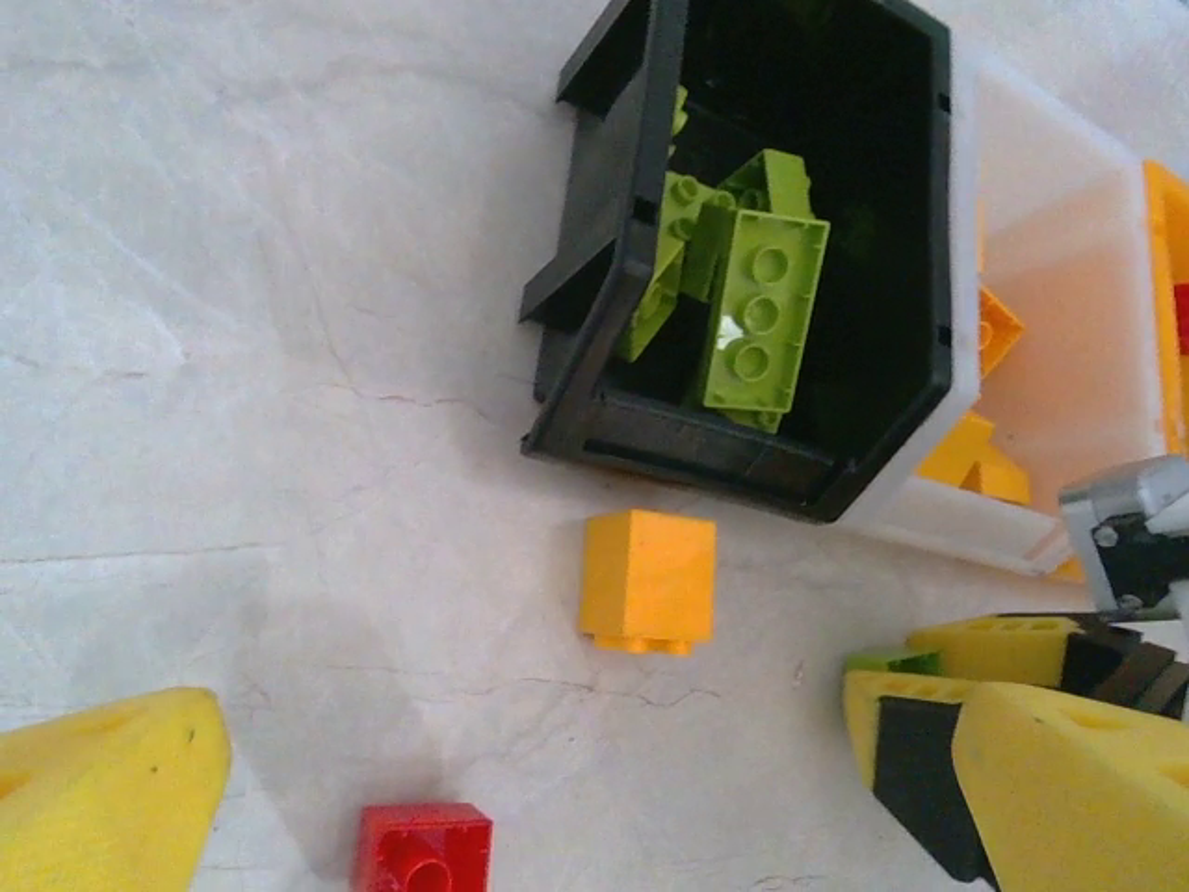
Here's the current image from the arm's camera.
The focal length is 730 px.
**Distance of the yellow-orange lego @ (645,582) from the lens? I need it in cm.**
Approx. 22.1 centimetres.

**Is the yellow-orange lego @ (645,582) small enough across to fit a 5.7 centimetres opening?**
Yes.

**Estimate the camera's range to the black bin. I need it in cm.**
Approx. 18.4 centimetres.

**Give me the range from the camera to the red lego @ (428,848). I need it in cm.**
Approx. 18.9 centimetres.

